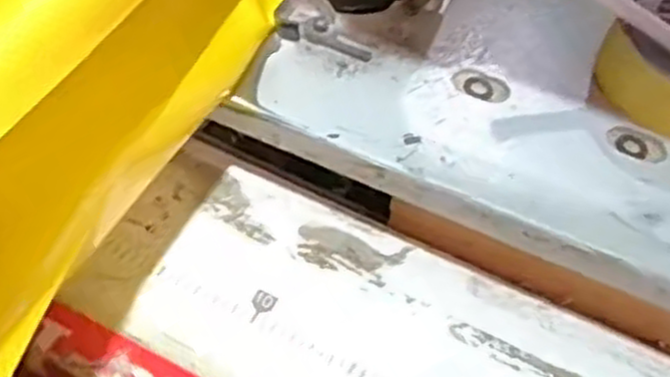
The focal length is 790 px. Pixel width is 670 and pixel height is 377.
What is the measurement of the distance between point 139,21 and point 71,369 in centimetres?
16.6

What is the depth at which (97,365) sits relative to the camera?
0.334 metres

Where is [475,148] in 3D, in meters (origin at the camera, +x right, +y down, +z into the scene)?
(0.064, -0.018, 0.372)

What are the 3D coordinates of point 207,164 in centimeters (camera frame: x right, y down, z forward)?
(-6.7, -1.2, 40.8)

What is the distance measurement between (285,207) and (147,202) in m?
0.070

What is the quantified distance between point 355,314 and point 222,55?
13.6 cm

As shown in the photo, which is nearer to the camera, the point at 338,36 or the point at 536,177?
the point at 536,177

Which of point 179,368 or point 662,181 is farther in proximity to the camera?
point 662,181

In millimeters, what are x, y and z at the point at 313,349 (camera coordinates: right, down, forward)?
(-10, 73, 356)

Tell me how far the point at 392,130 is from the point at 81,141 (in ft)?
0.472

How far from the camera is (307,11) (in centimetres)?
40.8

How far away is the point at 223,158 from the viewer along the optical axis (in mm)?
413

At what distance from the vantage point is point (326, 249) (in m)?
0.390

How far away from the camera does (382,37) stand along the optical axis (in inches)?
16.14

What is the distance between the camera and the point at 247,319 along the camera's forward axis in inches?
14.21

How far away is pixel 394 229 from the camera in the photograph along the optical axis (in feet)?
1.321

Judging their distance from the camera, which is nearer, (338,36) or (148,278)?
(148,278)

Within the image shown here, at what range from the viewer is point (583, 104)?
0.400 m

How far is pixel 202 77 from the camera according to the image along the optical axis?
0.353 m

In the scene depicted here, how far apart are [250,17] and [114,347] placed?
174 mm

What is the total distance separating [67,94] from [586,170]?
9.43 inches
